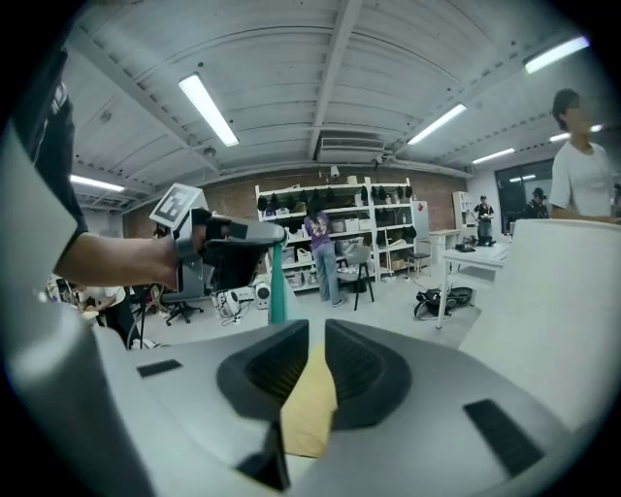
the spot at pixel (270,180) vs the spot at pixel (302,302) farther	the spot at pixel (270,180)
the spot at pixel (348,319) vs the spot at pixel (221,211) farther	the spot at pixel (221,211)
the spot at pixel (403,136) vs the spot at pixel (358,280) farther	the spot at pixel (403,136)
the spot at pixel (250,191) camera depth	3.02 m
real distance the spot at pixel (403,136) to the spot at pixel (348,319)	3.57 m
